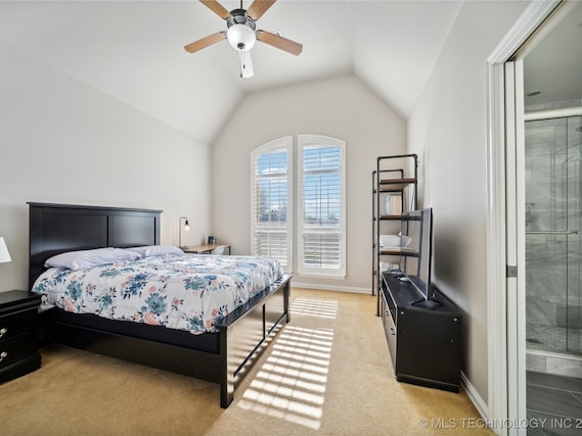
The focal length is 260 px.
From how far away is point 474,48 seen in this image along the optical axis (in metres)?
1.84

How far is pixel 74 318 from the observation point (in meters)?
2.17

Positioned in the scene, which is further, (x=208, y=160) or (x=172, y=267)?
(x=208, y=160)

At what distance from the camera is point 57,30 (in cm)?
240

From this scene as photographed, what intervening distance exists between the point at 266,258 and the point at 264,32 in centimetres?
231

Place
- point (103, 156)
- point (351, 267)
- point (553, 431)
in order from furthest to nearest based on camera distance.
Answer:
point (351, 267)
point (103, 156)
point (553, 431)

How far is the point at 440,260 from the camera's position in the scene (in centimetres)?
255

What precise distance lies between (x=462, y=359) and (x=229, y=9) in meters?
4.17

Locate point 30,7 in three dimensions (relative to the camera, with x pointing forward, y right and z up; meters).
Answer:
(2.16, -2.32, 1.87)

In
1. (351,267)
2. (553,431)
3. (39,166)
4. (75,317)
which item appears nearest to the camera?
(553,431)

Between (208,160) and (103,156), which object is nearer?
(103,156)

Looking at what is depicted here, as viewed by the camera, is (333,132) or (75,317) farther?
(333,132)

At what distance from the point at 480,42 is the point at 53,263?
155 inches

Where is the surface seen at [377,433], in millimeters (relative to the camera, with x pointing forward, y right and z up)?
(1535, 504, -1267)

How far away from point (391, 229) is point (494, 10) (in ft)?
10.2

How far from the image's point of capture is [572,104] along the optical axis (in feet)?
7.50

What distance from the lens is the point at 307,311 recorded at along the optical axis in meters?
3.49

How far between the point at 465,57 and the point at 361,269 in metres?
3.23

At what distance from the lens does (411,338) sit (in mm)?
1942

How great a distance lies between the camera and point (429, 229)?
209 centimetres

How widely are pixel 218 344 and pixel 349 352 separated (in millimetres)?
1315

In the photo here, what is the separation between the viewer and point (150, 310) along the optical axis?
6.09 feet

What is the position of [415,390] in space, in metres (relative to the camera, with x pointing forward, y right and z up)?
(1.92, 0.90, -1.26)
